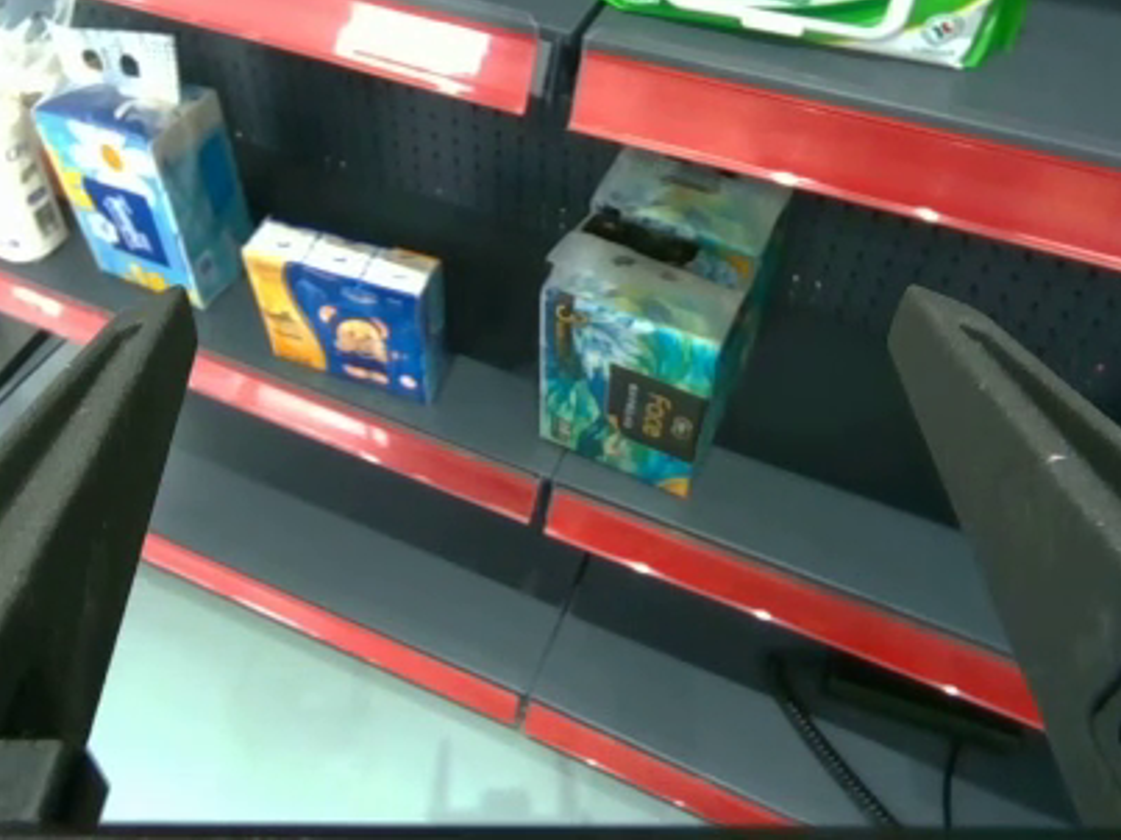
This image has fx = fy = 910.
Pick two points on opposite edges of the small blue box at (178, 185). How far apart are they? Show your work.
True size ≈ 15.3 cm
Opposite edges: (76, 214), (234, 170)
Apparent size = sqrt((234 - 76)^2 + (214 - 170)^2) = 164 px
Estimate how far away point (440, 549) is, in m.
1.077
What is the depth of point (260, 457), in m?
1.160
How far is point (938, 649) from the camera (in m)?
0.649
